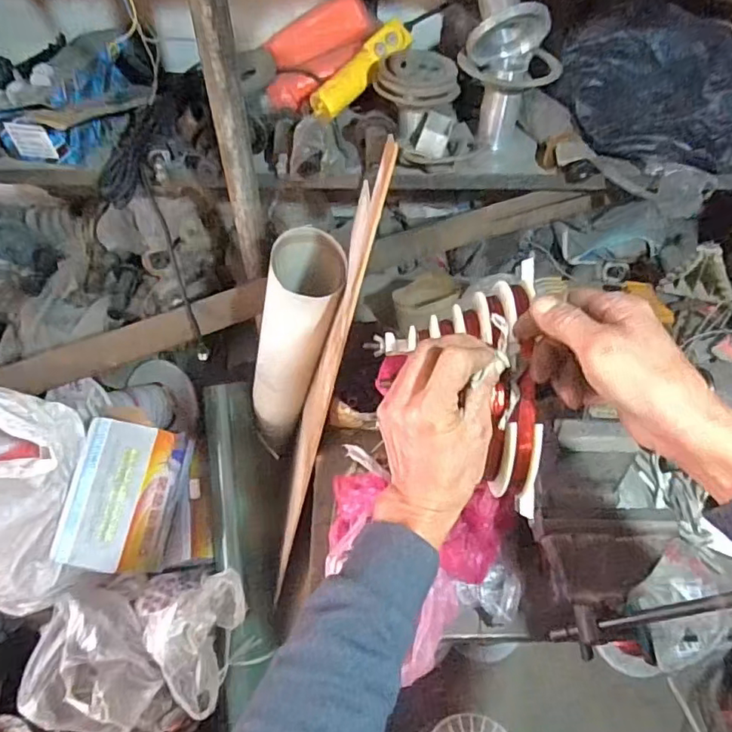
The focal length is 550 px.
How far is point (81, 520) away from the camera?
1013 mm

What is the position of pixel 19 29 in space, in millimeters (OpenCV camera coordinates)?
(-668, -651, 1065)

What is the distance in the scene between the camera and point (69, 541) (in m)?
1.001

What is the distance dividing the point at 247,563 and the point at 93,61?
991mm

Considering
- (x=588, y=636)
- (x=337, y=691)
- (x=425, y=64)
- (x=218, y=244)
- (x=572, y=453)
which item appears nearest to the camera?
(x=337, y=691)

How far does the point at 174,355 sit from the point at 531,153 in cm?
97.2

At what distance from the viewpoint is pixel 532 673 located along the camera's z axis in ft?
4.497

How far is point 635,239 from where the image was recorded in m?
1.303

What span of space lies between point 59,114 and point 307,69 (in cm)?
44.0

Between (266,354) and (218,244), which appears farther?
(218,244)

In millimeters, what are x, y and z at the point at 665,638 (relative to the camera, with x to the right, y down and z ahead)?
(385, 351, 700)

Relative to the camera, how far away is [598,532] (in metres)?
0.575

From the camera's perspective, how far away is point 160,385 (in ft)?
4.318

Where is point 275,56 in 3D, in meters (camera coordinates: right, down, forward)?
(-0.171, -0.586, 1.034)

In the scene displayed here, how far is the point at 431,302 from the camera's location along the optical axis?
906 mm

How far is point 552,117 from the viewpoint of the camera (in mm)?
976

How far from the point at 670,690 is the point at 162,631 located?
1244mm

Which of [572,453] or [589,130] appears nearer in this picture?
[572,453]

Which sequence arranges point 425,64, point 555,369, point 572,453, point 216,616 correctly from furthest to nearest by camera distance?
point 216,616 → point 425,64 → point 572,453 → point 555,369

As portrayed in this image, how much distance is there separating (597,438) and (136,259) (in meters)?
1.085

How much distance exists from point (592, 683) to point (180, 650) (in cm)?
102.4

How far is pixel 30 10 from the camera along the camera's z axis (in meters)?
1.062

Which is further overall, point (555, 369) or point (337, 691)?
point (555, 369)
